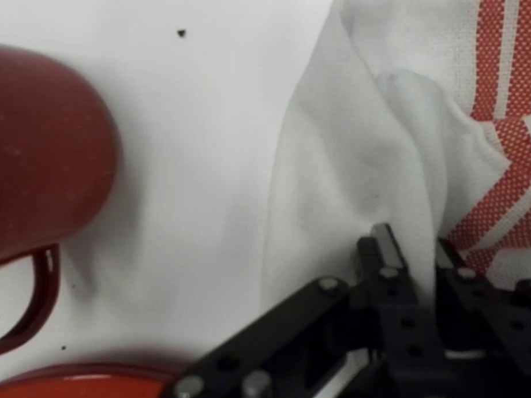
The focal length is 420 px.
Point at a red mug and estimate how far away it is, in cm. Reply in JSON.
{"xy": [34, 130], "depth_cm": 13.4}
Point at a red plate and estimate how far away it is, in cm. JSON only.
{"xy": [77, 390], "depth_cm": 17.4}
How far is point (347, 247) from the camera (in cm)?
16.4
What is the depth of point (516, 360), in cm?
8.8
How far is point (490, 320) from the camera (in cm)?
10.1
